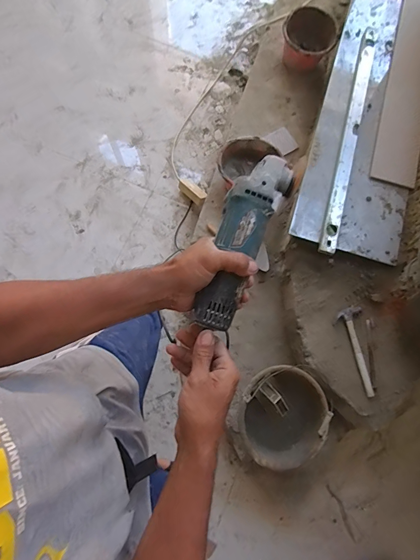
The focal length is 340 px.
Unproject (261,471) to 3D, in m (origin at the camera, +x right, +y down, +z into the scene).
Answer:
(0.193, 0.715, 1.267)

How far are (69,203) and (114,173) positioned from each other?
25.2cm

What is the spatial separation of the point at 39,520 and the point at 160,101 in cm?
180.2

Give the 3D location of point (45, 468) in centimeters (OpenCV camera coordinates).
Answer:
(-12.0, 13.8, 24.7)

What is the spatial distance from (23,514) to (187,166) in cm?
156.1

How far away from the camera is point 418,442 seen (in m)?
1.42

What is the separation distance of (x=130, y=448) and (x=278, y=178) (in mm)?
461

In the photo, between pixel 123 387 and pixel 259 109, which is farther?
pixel 259 109

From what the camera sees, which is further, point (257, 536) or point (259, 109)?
point (259, 109)

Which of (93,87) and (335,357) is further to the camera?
(93,87)

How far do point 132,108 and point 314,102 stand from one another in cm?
86.5

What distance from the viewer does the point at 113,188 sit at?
158.3cm

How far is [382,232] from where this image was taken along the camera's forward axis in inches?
45.13

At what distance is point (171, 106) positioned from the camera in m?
1.68

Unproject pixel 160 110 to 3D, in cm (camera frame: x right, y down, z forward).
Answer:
(-24.5, -83.7, 167.8)

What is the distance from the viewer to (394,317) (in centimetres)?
111.7

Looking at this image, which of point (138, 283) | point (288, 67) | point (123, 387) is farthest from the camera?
point (288, 67)

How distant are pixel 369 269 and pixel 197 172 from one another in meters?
0.90

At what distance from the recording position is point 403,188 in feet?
3.88

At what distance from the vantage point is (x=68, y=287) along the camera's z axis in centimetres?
39.8

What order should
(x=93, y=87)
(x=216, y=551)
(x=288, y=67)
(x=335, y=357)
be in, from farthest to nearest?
(x=93, y=87)
(x=288, y=67)
(x=216, y=551)
(x=335, y=357)

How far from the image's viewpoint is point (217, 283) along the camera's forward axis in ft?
1.43

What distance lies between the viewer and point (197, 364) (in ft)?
1.35
